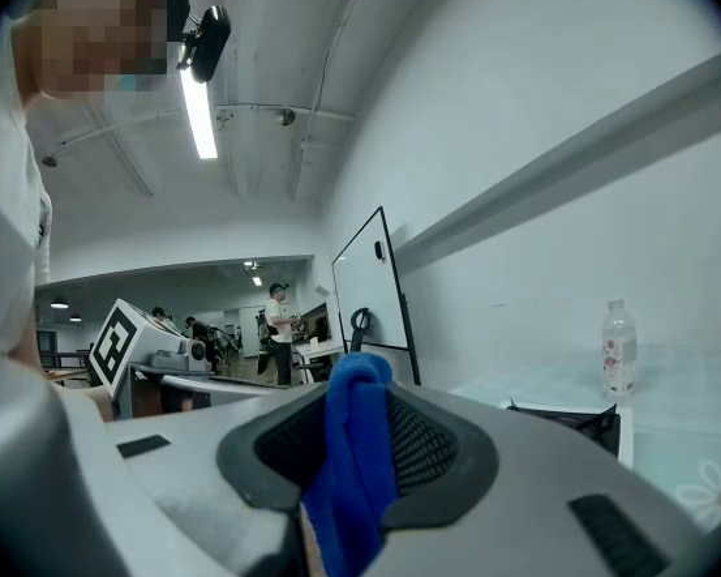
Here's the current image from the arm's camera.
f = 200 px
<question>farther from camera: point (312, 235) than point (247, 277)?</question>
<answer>no</answer>
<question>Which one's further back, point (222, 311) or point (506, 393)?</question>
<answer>point (222, 311)</answer>
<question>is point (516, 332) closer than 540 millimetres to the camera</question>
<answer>no</answer>
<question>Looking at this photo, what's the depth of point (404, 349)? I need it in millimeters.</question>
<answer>1094 millimetres</answer>
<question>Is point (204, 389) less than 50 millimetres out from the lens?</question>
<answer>no</answer>
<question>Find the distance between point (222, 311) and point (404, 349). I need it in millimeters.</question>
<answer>4833 millimetres</answer>
